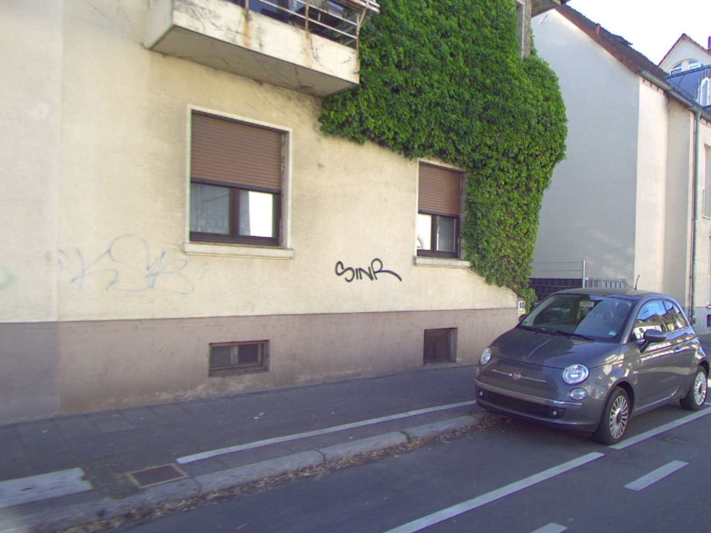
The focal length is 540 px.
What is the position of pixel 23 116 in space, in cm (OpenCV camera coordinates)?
(-322, -141, 561)

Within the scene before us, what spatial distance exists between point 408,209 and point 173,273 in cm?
377

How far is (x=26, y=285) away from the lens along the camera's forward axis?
561cm

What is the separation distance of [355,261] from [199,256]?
91.2 inches

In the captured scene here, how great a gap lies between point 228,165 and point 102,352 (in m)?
2.59

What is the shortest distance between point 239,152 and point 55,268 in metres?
2.49

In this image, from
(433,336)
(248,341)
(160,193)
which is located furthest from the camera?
(433,336)

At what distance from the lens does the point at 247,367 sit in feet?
23.1

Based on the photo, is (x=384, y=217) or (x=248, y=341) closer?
(x=248, y=341)

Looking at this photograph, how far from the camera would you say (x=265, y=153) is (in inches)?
286

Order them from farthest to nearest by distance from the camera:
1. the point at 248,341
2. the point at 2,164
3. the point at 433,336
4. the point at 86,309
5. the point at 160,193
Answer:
the point at 433,336
the point at 248,341
the point at 160,193
the point at 86,309
the point at 2,164

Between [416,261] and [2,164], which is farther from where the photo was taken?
[416,261]

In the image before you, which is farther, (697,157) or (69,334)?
(697,157)

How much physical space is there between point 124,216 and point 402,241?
4.03m

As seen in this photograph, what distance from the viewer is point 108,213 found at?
605 cm

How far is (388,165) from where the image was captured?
835cm

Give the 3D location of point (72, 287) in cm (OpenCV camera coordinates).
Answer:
(-291, 21, 585)

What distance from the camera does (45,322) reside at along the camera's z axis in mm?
5674

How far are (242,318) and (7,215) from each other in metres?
2.62

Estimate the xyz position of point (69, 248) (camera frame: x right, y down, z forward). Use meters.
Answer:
(-2.93, -0.17, 5.82)

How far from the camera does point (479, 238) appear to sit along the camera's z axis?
9.38m

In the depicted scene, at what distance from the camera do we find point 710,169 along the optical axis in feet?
53.1

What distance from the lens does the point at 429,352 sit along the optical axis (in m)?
9.26
